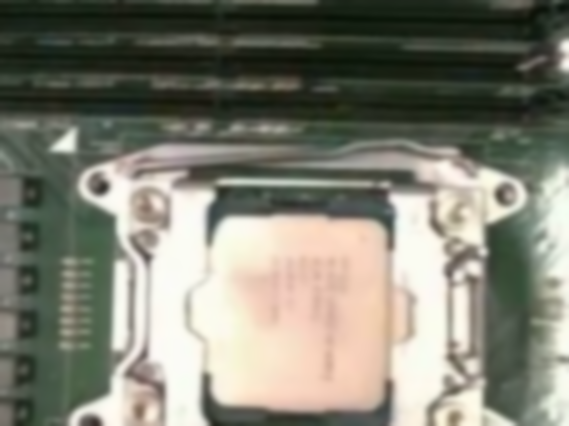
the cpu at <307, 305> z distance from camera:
19.0 cm.
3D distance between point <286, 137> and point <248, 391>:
5.9 cm.
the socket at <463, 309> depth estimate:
19.4 cm.
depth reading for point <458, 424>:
19.2 cm.
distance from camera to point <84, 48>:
19.7 cm.
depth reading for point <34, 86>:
19.8 cm.
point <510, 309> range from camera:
19.9 cm.
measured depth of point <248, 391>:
18.9 cm.
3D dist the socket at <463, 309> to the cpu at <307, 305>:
3.5 cm.
